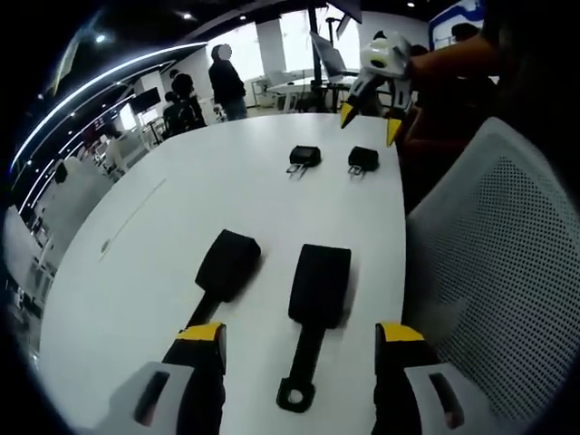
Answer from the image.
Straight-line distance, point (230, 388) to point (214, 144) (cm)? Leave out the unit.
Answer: 57.7
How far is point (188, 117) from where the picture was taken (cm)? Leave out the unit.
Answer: 210.4
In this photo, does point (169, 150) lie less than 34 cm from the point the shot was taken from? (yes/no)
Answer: No
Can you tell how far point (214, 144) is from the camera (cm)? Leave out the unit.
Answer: 49.4
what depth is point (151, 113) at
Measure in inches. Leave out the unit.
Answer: 90.0
